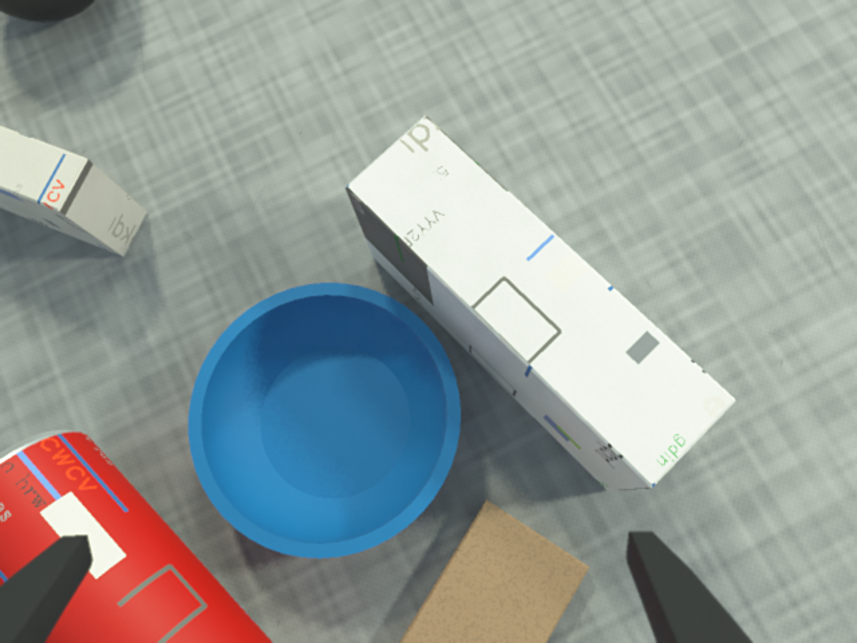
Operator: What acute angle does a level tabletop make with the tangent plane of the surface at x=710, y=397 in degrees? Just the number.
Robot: 0
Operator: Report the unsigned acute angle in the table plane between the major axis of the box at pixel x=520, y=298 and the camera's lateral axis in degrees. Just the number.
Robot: 46
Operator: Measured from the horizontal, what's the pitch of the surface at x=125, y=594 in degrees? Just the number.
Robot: 27
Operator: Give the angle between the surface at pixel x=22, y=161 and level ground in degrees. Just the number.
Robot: 0
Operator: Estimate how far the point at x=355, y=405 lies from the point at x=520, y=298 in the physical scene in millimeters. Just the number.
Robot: 88
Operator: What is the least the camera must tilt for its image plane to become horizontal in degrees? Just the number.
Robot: 14
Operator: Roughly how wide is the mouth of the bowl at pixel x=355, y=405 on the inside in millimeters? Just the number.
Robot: 85
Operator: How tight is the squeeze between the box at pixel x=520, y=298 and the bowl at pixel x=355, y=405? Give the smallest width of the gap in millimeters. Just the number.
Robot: 8
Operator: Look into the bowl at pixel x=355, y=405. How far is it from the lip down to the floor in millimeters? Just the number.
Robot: 22
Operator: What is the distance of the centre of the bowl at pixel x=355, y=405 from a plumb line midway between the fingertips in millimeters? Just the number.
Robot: 49
